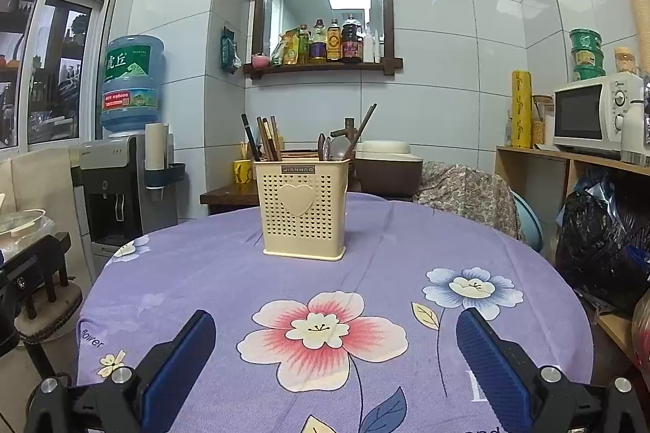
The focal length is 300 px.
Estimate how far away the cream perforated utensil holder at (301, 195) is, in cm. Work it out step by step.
Real size ≈ 13.5 cm
Edge pixels: (260, 208), (345, 210)
Size in pixels = √((345 − 260)² + (210 − 208)²) = 85 px
Distance from the camera = focal length × real size ÷ size in pixels = 300 × 13.5 ÷ 85 = 47.6 cm
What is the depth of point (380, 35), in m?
1.256
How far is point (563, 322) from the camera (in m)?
0.272
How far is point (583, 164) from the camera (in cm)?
69.9
